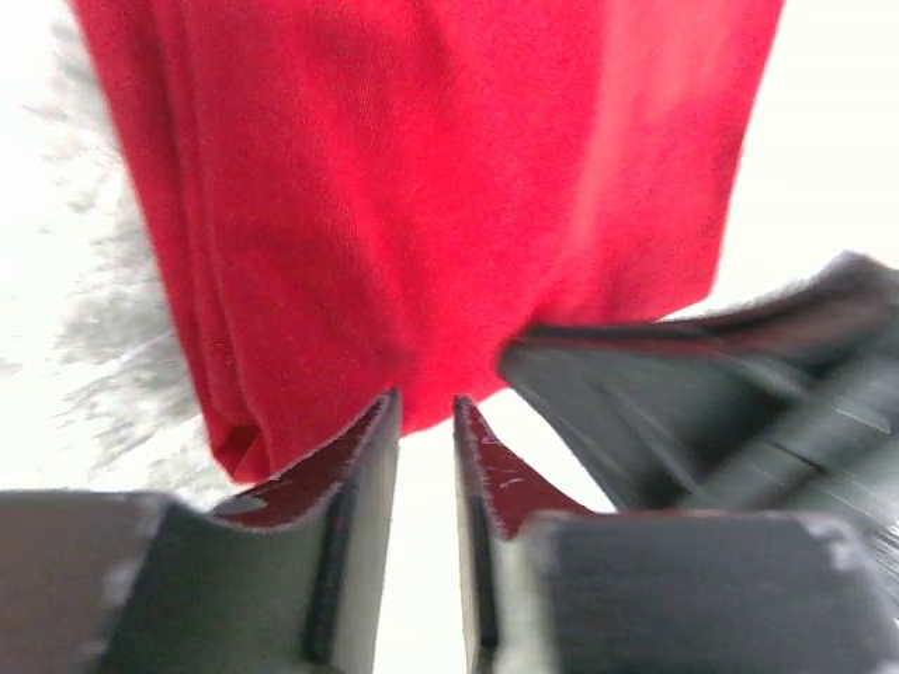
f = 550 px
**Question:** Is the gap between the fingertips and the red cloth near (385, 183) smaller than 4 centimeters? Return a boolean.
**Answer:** False

